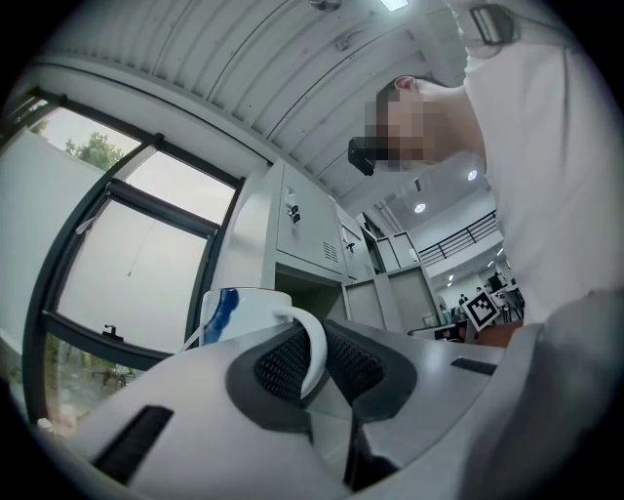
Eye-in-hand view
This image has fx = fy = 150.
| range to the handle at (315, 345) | 0.092 m |
